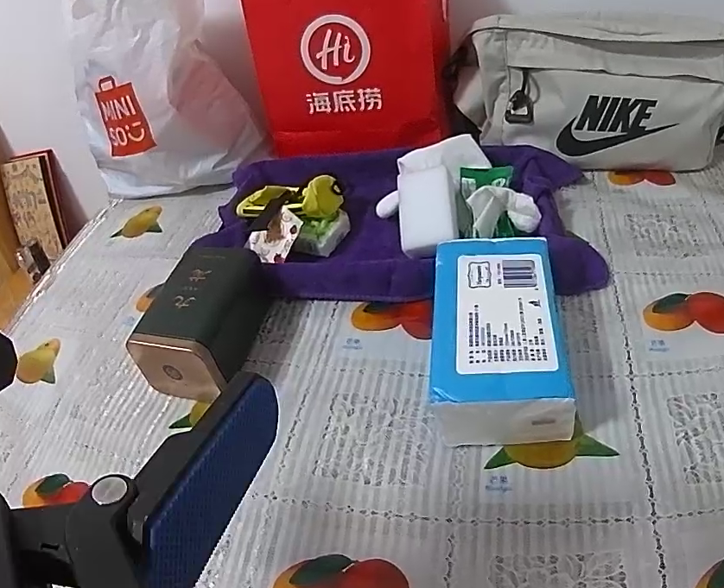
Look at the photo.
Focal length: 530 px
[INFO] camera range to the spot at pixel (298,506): 0.340m
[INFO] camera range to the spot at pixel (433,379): 0.329m
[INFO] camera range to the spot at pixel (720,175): 0.527m
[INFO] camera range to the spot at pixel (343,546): 0.314m
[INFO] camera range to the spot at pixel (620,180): 0.552m
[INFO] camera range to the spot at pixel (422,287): 0.453m
